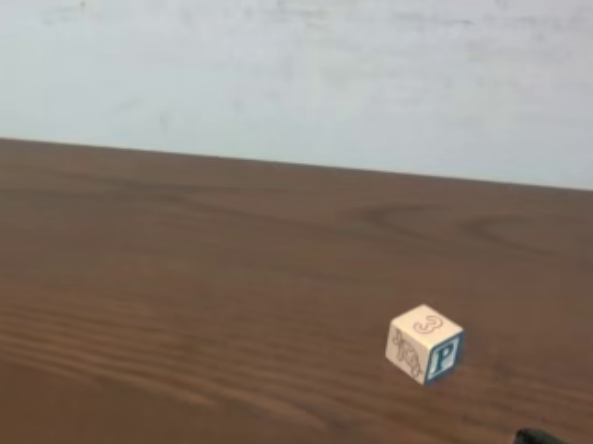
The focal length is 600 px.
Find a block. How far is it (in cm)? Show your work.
Position in the image: (425, 342)
Edge pixels: (393, 320), (454, 366)
Span in the image = √((454 - 393)² + (366 - 320)²) = 76 px
Physical span ≈ 4.7 cm
Depth = focal length × physical span / span in the image = 600 × 4.7 / 76 = 37.1 cm
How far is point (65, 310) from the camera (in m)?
0.422
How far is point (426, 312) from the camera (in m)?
0.359
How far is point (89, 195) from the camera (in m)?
0.585
